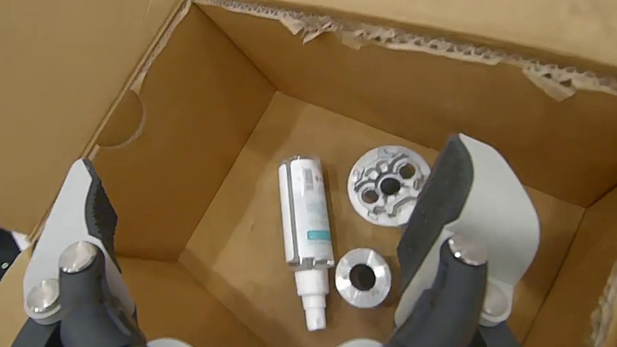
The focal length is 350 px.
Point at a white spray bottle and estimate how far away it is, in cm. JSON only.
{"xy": [305, 212], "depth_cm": 28.4}
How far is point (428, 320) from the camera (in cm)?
6.6
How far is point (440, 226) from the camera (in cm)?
8.5
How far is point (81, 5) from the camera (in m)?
0.235
